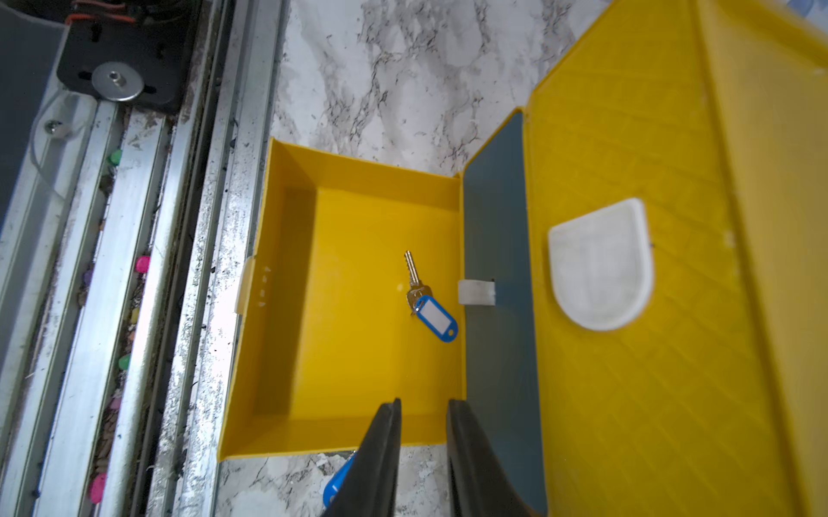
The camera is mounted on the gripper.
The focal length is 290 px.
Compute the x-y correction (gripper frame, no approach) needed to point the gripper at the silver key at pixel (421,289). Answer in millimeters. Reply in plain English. To center the silver key at pixel (421,289) on the tool axis, the gripper moves 3 mm to the right and 58 mm down.
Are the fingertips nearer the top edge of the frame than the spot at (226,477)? Yes.
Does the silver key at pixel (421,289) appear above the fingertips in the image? Yes.
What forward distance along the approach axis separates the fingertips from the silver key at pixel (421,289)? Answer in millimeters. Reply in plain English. In the pointing direction, the distance still to close between the jaws and the silver key at pixel (421,289) is 165 mm.
